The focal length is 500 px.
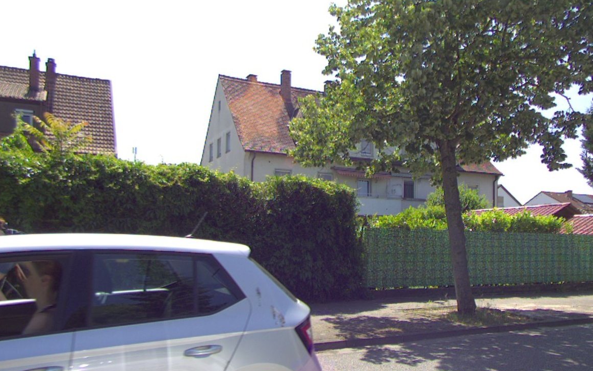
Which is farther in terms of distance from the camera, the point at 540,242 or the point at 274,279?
the point at 540,242

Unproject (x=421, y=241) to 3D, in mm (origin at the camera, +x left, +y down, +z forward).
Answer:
(-3201, 1373, 12709)

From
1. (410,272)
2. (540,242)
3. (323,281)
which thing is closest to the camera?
(323,281)

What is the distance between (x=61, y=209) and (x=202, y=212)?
2.48 metres

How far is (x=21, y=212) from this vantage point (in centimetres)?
818

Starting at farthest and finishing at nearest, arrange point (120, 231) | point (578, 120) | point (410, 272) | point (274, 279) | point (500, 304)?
point (410, 272) → point (500, 304) → point (578, 120) → point (120, 231) → point (274, 279)

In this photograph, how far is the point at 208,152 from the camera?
38.0 meters

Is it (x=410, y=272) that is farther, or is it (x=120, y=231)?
(x=410, y=272)

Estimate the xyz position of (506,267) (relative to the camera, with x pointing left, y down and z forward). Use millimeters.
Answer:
(-5938, 2227, 13996)

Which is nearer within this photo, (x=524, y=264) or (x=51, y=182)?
(x=51, y=182)

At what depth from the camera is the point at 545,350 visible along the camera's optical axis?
694 centimetres

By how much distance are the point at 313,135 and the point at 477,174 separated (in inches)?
1314

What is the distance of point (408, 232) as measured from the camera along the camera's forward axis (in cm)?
1246

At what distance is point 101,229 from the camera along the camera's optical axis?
8.77m

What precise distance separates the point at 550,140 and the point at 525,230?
555 centimetres

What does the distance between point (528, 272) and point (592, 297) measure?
6.28 feet

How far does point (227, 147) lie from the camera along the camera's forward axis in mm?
33216

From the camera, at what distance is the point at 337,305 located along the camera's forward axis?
11.2 feet

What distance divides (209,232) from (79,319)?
7300 millimetres

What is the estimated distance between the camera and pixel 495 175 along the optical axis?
39.4 meters

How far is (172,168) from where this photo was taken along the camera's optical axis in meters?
9.80

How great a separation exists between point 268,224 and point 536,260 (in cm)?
879

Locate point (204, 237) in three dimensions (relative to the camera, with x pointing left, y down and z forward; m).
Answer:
(1.77, 0.97, 9.66)
